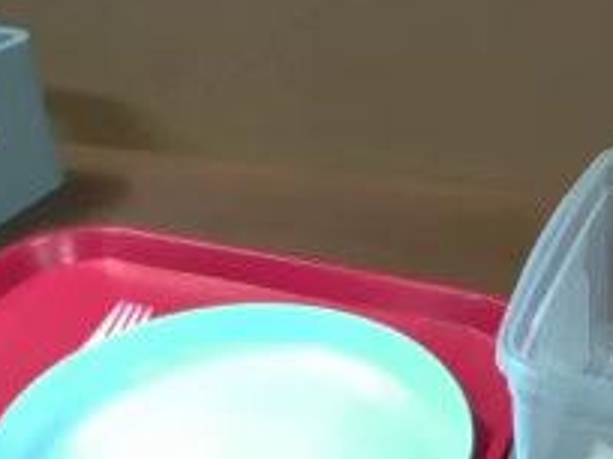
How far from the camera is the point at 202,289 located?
524mm

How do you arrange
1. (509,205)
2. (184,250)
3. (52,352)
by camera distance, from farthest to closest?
(509,205)
(184,250)
(52,352)

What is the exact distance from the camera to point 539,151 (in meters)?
0.610

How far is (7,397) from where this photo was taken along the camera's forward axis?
44.7 cm

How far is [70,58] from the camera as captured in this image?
2.368ft

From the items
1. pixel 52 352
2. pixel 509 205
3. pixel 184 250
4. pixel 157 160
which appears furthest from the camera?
pixel 157 160

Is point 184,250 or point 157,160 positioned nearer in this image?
point 184,250

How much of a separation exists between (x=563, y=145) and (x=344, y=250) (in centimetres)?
16.0

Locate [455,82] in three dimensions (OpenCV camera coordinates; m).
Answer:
(0.096, -0.094, 0.612)

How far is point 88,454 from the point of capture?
403 millimetres

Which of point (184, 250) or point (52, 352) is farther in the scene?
point (184, 250)

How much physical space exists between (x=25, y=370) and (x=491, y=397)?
0.697ft

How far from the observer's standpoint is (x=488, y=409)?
410 millimetres

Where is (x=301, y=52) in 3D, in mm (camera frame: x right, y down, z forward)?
(-1, -117, 646)

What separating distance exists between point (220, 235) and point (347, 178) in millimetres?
112

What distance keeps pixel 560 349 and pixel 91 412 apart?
0.660ft

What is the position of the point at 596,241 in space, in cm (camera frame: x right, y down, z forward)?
(11.5, 0.5, 37.4)

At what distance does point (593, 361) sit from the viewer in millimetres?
403

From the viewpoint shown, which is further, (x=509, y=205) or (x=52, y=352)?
(x=509, y=205)

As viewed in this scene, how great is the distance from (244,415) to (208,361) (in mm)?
43

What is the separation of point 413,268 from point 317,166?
0.534 feet

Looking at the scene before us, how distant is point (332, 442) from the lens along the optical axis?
0.399 meters

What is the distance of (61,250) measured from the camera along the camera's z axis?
1.839 feet
